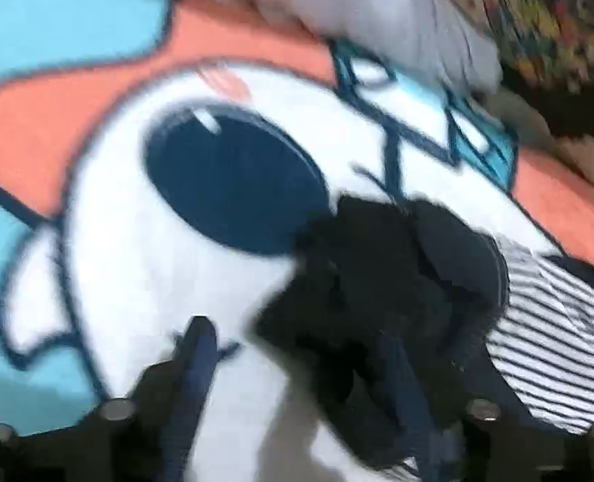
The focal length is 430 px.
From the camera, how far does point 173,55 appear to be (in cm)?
24.6

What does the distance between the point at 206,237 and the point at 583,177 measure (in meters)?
0.345

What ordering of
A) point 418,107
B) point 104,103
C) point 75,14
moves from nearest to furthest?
point 104,103, point 75,14, point 418,107

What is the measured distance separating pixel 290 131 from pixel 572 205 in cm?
24.4

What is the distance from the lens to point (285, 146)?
0.235 m

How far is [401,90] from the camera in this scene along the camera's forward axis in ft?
0.991

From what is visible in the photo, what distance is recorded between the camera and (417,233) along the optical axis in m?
0.179

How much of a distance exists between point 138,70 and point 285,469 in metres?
0.222

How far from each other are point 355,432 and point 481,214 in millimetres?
169

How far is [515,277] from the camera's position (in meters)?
0.182

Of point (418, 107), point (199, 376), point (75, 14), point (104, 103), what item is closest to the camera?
point (199, 376)

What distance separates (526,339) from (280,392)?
11.8 cm

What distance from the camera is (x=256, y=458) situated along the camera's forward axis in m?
0.145

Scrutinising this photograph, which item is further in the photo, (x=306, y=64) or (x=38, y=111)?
(x=306, y=64)

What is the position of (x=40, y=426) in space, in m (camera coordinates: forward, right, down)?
(0.124, -0.092, 0.068)

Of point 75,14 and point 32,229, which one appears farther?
point 75,14

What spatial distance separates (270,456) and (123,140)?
0.159 meters

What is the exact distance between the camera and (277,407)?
0.158m

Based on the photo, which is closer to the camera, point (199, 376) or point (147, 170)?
point (199, 376)

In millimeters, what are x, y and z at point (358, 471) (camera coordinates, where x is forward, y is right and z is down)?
(154, 24, 93)

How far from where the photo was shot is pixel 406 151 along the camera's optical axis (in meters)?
0.267

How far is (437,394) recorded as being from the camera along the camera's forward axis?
8.7cm

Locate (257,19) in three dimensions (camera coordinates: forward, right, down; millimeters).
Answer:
(299, -31, -170)
